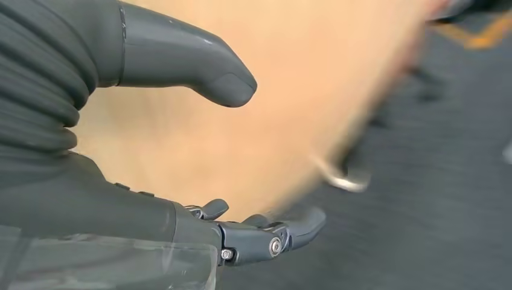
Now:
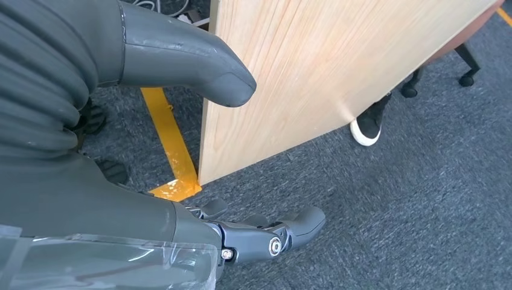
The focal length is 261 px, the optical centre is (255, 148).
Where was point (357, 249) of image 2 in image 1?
out of view
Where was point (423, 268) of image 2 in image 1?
out of view
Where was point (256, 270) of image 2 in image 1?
out of view
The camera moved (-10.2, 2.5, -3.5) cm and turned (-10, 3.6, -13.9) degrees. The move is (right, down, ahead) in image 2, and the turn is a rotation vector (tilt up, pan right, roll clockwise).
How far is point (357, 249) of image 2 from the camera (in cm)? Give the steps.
In image 1: out of view, so can't triangulate
Depth ~ 92.1 cm
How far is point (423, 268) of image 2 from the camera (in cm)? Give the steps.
In image 1: out of view, so can't triangulate
Depth ~ 95.8 cm
